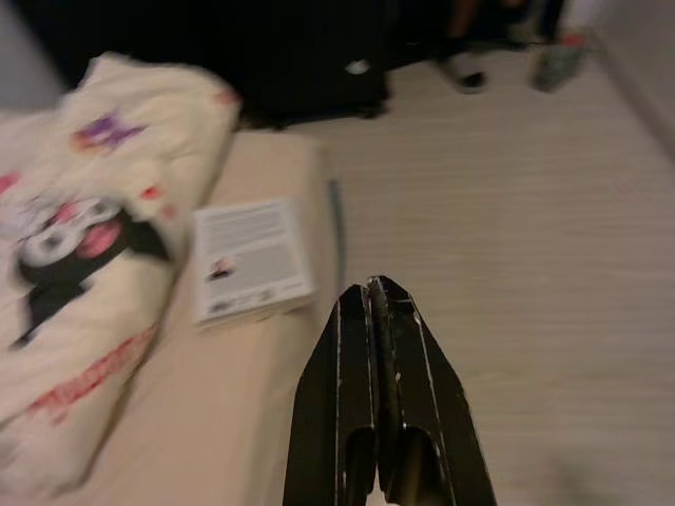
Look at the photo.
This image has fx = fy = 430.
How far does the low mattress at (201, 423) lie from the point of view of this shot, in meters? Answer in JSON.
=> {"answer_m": 0.435}
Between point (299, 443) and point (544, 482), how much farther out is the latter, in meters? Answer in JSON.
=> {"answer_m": 0.708}
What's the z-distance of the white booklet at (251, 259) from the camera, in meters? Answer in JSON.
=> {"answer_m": 0.573}
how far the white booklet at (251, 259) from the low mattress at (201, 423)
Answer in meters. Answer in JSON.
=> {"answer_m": 0.215}
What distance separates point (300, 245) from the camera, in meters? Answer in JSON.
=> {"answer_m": 0.595}
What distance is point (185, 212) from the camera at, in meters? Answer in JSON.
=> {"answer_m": 0.616}
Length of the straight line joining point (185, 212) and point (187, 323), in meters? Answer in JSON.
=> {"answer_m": 0.173}
